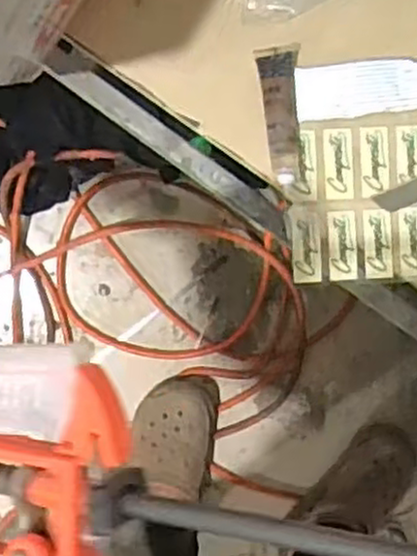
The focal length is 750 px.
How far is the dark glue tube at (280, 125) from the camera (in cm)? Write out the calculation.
Edge pixels: (279, 47), (282, 187)
Real span ≈ 9.9 cm
Apparent span = √((282 - 279)² + (187 - 47)²) = 140 px
Depth = focal length · real span / apparent span = 750 · 9.9 / 140 = 53.0 cm
